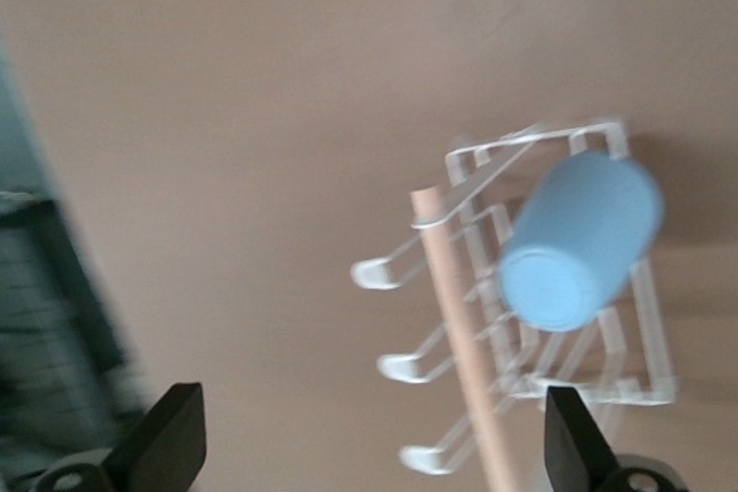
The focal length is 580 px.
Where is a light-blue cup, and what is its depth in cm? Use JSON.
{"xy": [581, 241], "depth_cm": 28.7}
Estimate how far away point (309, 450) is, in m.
0.72
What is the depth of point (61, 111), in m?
0.73
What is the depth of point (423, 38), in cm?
45.8
